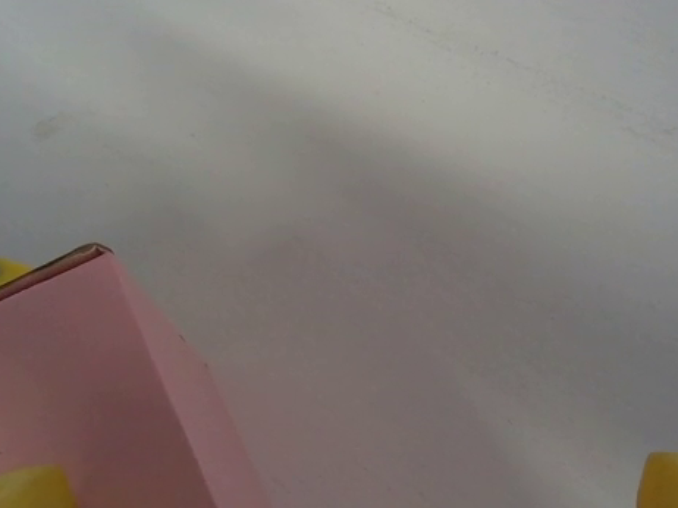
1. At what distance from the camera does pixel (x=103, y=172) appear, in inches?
about 9.1 inches
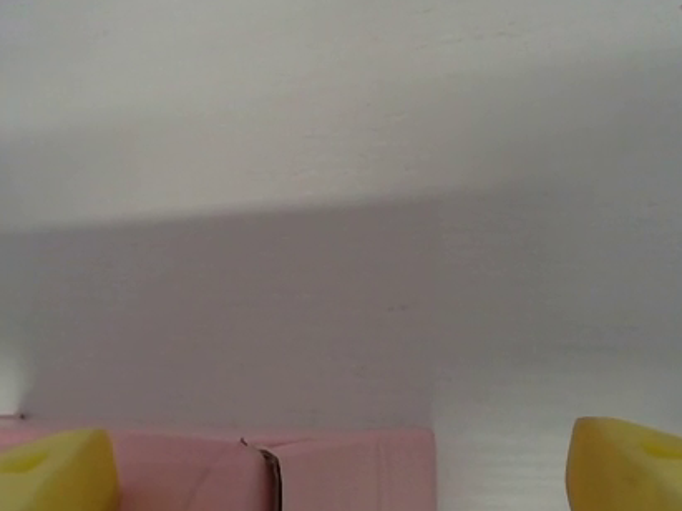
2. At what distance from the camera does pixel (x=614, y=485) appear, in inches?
about 3.3 inches
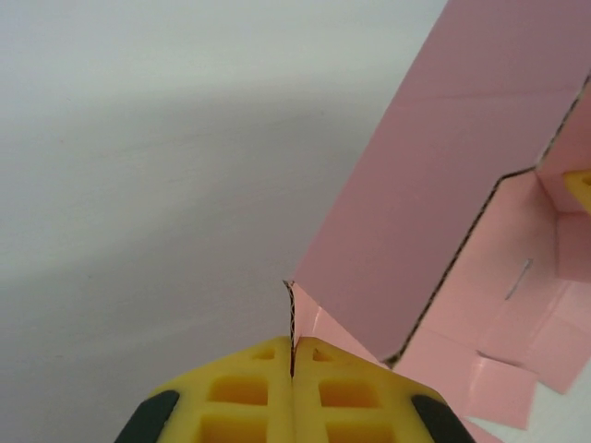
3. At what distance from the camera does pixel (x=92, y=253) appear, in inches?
about 8.0 inches
